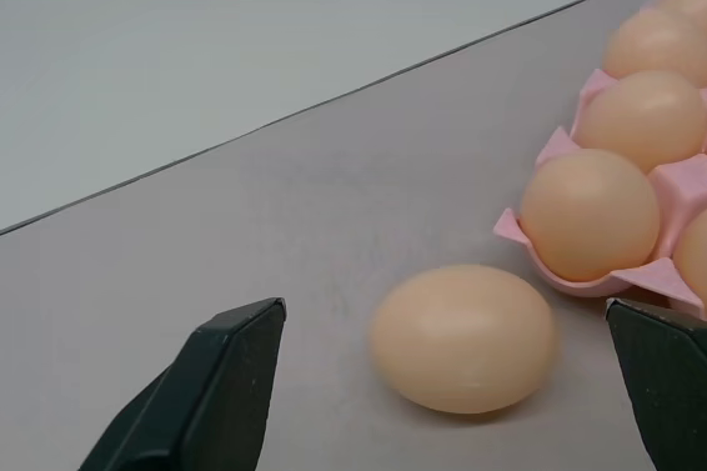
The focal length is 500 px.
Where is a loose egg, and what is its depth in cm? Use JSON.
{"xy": [462, 340], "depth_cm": 11.3}
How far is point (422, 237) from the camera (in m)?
0.173
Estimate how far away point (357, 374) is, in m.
0.136
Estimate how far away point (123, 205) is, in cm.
19.4
